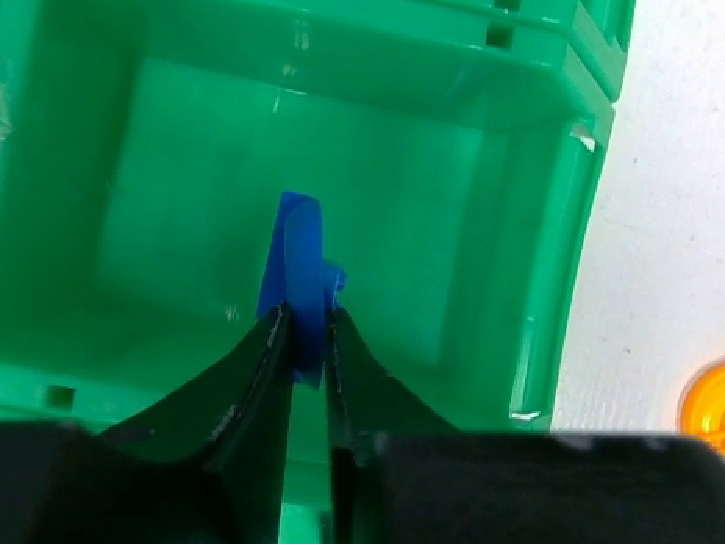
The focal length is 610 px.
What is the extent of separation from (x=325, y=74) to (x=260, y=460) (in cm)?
14.1

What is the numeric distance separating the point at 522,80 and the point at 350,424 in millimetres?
123

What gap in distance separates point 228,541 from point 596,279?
207mm

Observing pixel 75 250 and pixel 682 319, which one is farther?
pixel 682 319

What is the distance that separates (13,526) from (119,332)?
0.584 feet

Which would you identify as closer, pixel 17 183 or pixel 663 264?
pixel 17 183

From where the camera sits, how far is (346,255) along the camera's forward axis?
231 mm

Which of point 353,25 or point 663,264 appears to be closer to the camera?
point 353,25

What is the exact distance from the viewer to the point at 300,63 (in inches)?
7.56

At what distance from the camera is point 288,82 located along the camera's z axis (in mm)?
216

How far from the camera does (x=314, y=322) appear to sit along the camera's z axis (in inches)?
5.60

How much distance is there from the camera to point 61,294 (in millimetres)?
196

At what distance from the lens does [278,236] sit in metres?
0.152

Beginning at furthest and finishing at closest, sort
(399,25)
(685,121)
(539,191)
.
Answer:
(685,121)
(539,191)
(399,25)

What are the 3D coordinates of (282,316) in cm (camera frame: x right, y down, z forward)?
(-1.8, 1.0, 13.5)

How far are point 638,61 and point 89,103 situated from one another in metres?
0.203

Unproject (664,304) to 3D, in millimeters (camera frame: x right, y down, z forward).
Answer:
(119, 12, 247)

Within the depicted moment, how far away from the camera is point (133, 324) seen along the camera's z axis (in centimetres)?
21.2

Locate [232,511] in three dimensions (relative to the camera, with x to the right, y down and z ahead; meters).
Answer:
(-0.015, 0.027, 0.070)

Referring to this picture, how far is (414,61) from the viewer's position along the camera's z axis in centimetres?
17.1

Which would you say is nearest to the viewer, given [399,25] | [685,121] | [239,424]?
[239,424]

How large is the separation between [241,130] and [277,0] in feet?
0.262

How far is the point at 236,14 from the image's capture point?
15.9 cm
